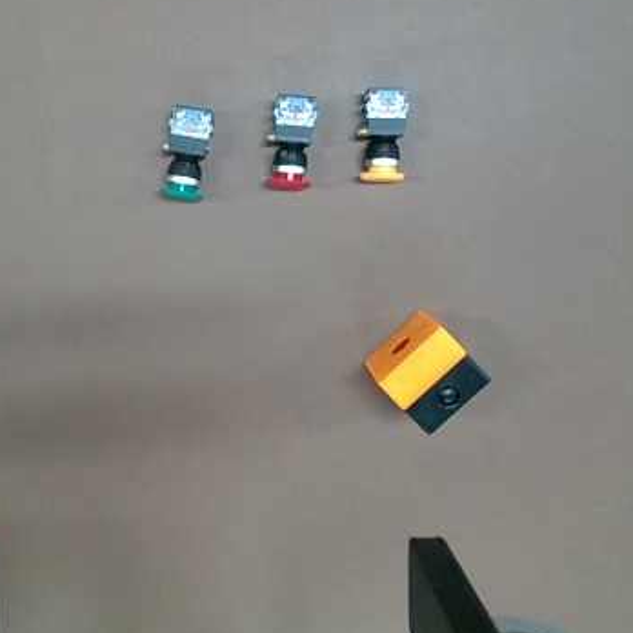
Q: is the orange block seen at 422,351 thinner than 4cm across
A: nope
